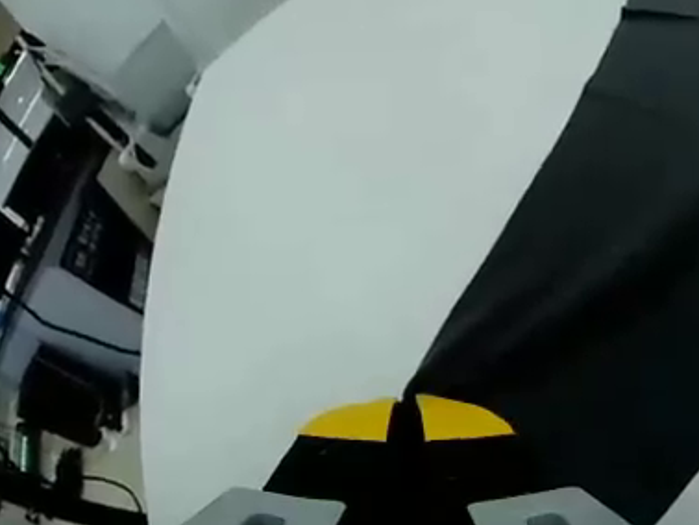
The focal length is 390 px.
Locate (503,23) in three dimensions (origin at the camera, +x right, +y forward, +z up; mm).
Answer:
(98, 210, 158)

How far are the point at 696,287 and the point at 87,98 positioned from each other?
92.43 inches

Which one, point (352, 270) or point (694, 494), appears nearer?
point (694, 494)

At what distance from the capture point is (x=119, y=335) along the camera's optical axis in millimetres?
1689

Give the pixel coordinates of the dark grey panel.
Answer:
[679,226]

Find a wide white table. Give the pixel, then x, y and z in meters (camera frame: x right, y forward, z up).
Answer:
(365, 152), at (0.008, 0.220, 0.063)

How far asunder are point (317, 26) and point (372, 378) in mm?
443

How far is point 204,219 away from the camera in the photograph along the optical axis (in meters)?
0.31

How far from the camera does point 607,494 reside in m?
0.08

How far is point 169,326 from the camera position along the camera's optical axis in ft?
0.86

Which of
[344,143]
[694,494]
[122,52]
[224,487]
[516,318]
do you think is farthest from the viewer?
[122,52]

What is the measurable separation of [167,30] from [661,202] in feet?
6.73

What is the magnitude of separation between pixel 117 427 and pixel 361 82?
2.21 metres

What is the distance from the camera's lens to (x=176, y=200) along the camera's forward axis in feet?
1.26

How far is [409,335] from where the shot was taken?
0.14 m

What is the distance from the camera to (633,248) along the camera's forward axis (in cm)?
10.3

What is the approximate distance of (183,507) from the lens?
171 mm

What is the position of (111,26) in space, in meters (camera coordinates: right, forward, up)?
(-1.309, 1.498, 1.157)

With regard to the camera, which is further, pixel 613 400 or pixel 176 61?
pixel 176 61
